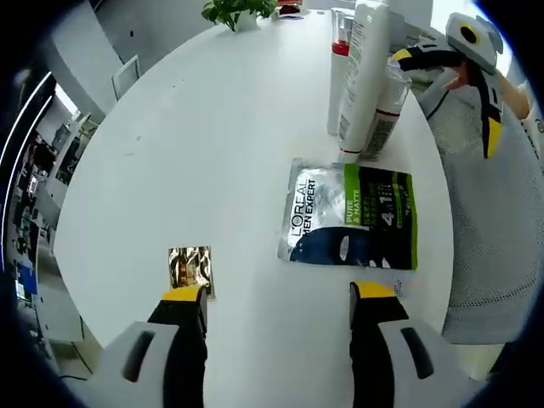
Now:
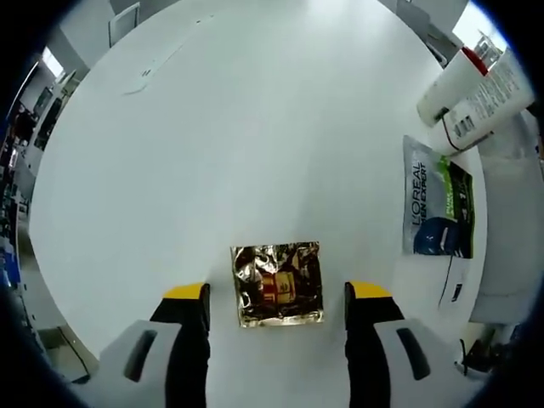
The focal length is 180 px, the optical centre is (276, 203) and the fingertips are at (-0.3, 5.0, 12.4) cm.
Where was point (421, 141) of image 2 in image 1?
[321, 157]
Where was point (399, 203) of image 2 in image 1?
[277, 219]
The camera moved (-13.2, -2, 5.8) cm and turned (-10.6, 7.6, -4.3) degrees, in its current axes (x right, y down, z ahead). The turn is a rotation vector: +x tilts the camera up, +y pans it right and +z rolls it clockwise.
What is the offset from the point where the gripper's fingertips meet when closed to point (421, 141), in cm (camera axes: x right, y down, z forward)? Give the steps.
Match in image 1: (321, 157)
Lens distortion: too large to triangulate
Depth ≈ 14.5 cm
Right of the camera ≈ 16.4 cm
Down from the camera ≈ -7.0 cm
Offset = (right, down, depth) - fingertips = (16.4, -7.0, 14.5) - (-0.3, 5.0, 12.4) = (16.7, -12.0, 2.1) cm
Would closing now pinch that exact spot? no
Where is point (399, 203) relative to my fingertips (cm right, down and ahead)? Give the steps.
Match in image 1: (277, 219)
Lens distortion: too large to triangulate
Depth ≈ 13.1 cm
Right of the camera ≈ 10.7 cm
Down from the camera ≈ 0.0 cm
Offset = (right, down, depth) - fingertips = (10.7, 0.0, 13.1) - (-0.3, 5.0, 12.4) = (11.0, -5.0, 0.7) cm
Would closing now pinch that exact spot? no
